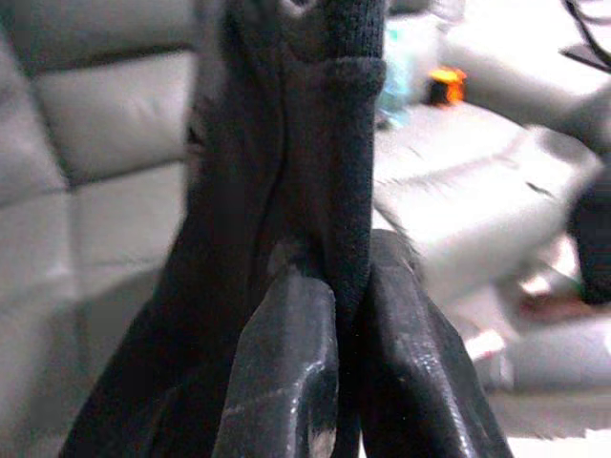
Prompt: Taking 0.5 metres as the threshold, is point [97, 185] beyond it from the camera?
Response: yes

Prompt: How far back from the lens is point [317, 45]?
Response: 0.063 metres

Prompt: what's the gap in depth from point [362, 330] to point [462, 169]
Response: 0.849 metres

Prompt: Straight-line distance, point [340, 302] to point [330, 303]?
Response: 0.004 metres

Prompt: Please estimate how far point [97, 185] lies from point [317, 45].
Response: 0.911 metres

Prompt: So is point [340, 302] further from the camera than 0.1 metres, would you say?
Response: no

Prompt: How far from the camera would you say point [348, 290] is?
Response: 0.068 metres

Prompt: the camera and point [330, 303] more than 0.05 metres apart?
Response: yes

